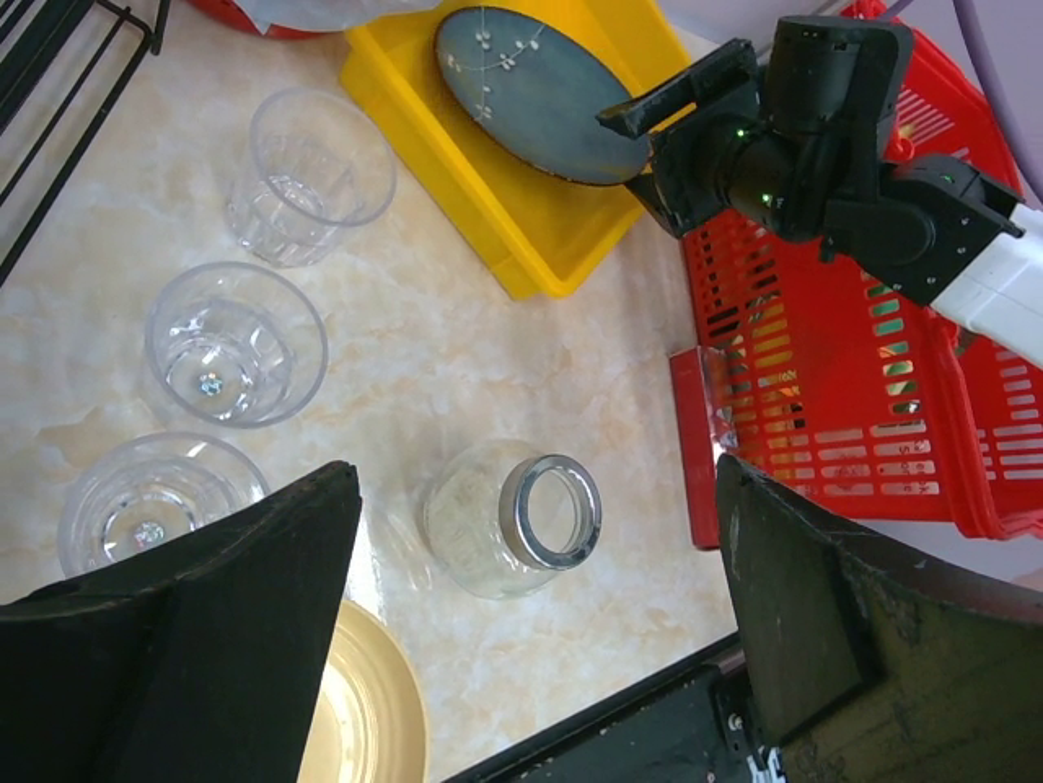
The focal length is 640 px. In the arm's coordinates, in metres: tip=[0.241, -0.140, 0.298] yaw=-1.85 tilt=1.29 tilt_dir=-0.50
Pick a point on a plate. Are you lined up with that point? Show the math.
Plate: pixel (367, 738)
Spot straight below the gripper: (240, 557)
Gap right in the image ≈ 0.087 m
Gap up in the image ≈ -0.101 m
Image right, in the arm's axes = (cos(yaw), sin(yaw)) = (cos(-1.85), sin(-1.85)) = (-0.276, -0.961)
Image up, in the arm's axes = (-sin(yaw), cos(yaw)) = (0.961, -0.276)
Move = gap right × image right + gap up × image up = 0.087 × (-0.276, -0.961) + (-0.101) × (0.961, -0.276) = (-0.121, -0.056) m
Target = tip + move = (0.241, -0.140) + (-0.121, -0.056) = (0.120, -0.196) m
Distance to move = √((-0.121)² + (-0.056)²) = 0.133 m
Lined up (within 0.02 m)? 0.133 ≥ 0.02, so no
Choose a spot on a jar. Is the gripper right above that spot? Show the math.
Jar: pixel (512, 513)
Spot straight below the gripper: (240, 557)
Gap right in the image ≈ 0.120 m
Gap up in the image ≈ 0.025 m
Image right, in the arm's axes = (cos(yaw), sin(yaw)) = (cos(-1.85), sin(-1.85)) = (-0.276, -0.961)
Image up, in the arm's axes = (-sin(yaw), cos(yaw)) = (0.961, -0.276)
Move = gap right × image right + gap up × image up = 0.120 × (-0.276, -0.961) + 0.025 × (0.961, -0.276) = (-0.009, -0.122) m
Target = tip + move = (0.241, -0.140) + (-0.009, -0.122) = (0.232, -0.262) m
Distance to move = √((-0.009)² + (-0.122)²) = 0.122 m
Lined up (within 0.02 m)? 0.122 ≥ 0.02, so no
